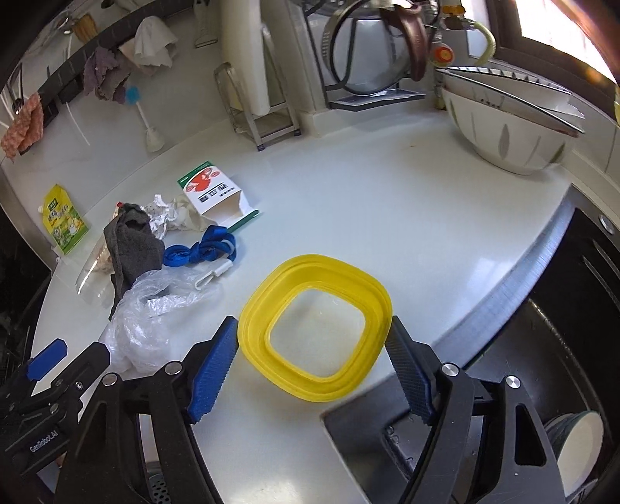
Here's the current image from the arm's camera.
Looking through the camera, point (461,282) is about 146 mm away.
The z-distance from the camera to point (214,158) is 407 mm.
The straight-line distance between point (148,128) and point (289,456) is 634 mm.
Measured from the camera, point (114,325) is 139 mm away.
